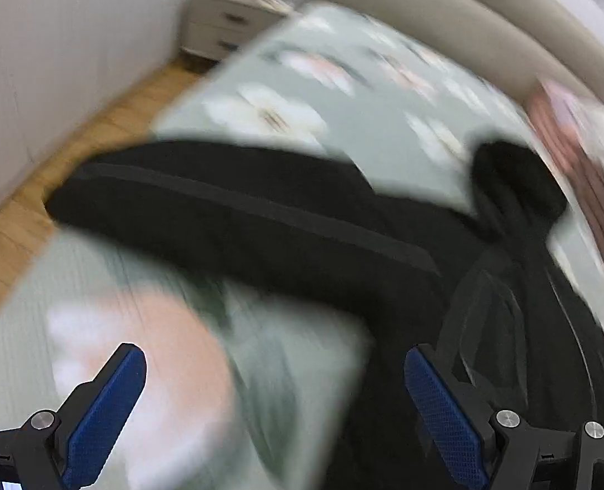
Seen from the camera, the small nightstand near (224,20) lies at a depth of one hundred thirty centimetres.
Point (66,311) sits twenty-five centimetres from the camera.
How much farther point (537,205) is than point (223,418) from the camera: thirty-four centimetres.
